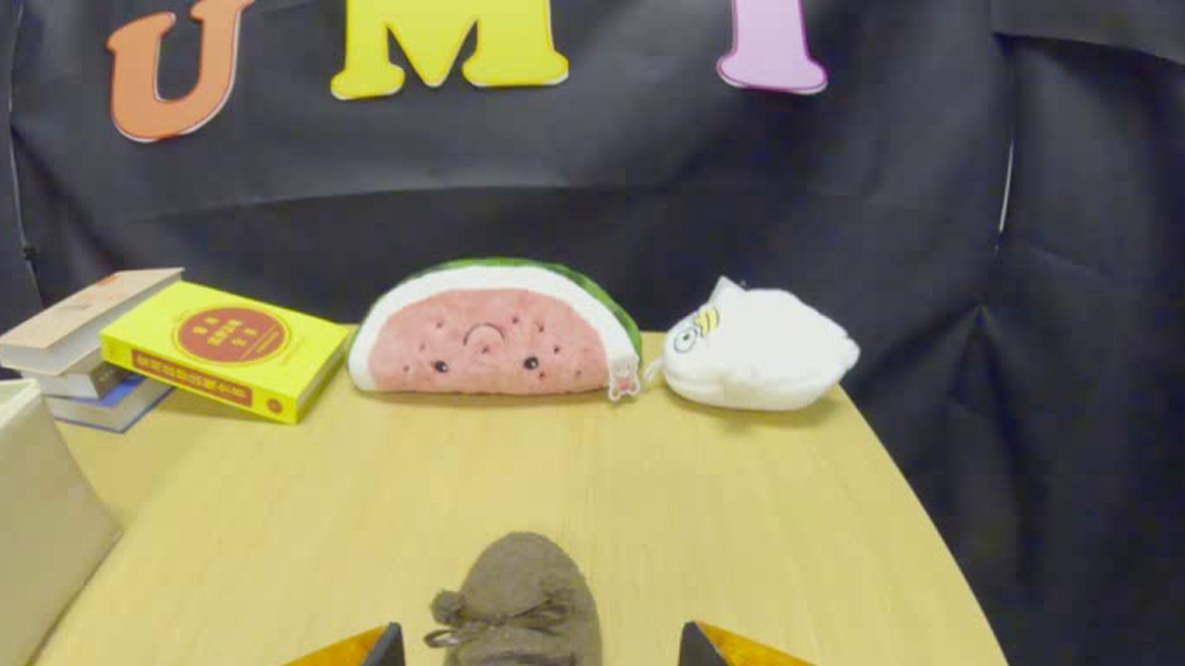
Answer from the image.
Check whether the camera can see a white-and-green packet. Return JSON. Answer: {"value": false}
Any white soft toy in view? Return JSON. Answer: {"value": true}
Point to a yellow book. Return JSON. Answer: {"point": [229, 347]}
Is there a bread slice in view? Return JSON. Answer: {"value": false}
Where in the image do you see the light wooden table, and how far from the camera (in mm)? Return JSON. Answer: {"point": [750, 534], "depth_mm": 385}
